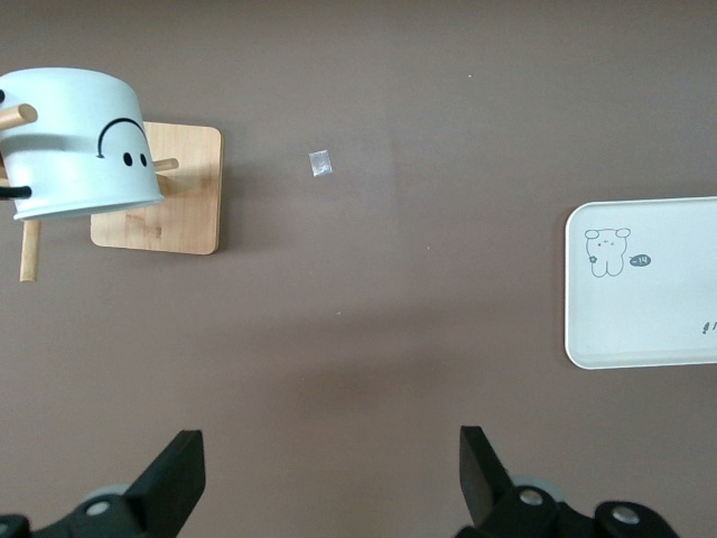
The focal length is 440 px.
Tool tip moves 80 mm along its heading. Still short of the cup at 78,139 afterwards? Yes.
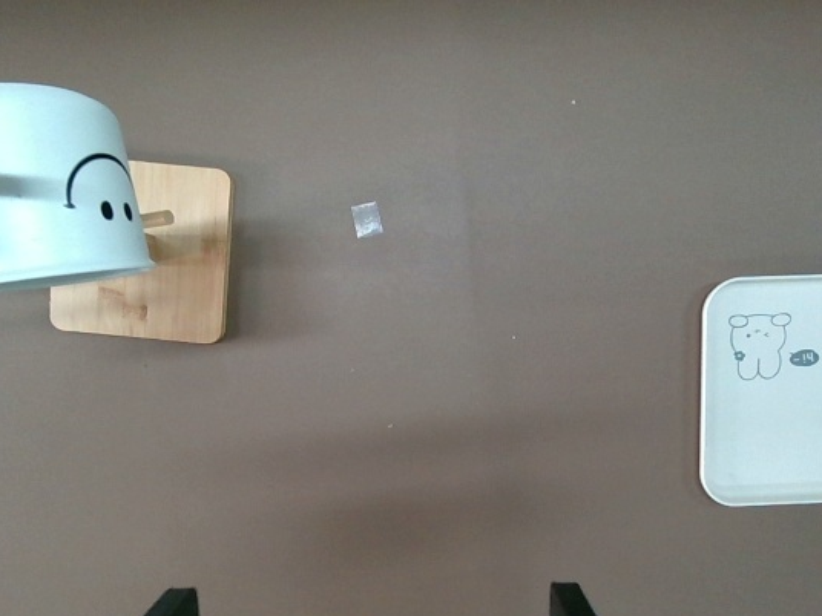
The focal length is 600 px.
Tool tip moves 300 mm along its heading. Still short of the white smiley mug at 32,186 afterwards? No.
